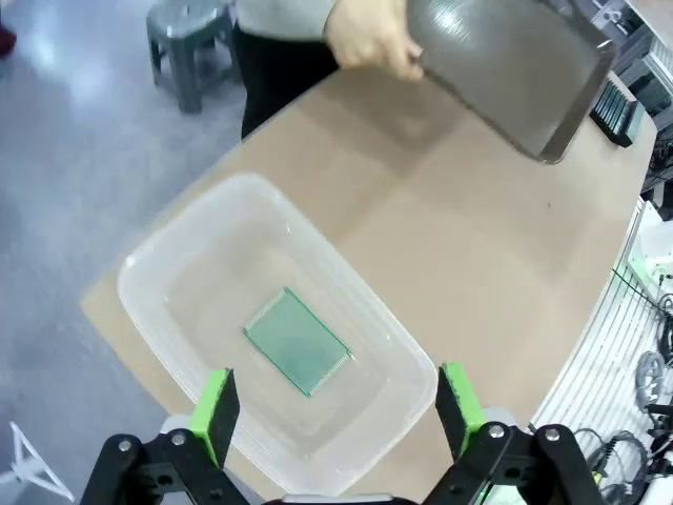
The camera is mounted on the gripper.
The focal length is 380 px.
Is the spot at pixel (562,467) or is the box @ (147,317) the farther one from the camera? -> the box @ (147,317)
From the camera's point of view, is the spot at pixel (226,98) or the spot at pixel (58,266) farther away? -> the spot at pixel (226,98)
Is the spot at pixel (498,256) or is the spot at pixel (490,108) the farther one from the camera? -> the spot at pixel (498,256)
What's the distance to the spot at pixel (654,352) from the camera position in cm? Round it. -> approx. 72 centimetres
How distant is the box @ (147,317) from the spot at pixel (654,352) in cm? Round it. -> approx. 111 centimetres
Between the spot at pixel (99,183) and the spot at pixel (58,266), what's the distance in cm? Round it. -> approx. 37 centimetres
